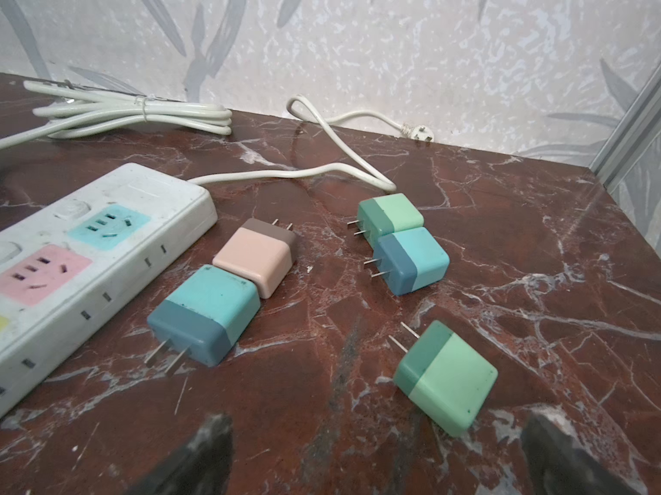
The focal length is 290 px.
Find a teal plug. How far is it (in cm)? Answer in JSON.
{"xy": [199, 322], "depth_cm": 16.2}
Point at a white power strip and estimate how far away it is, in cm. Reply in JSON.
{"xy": [58, 272], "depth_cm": 16.5}
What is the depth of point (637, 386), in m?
0.202
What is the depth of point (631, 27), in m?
0.337
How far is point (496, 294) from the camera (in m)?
0.239
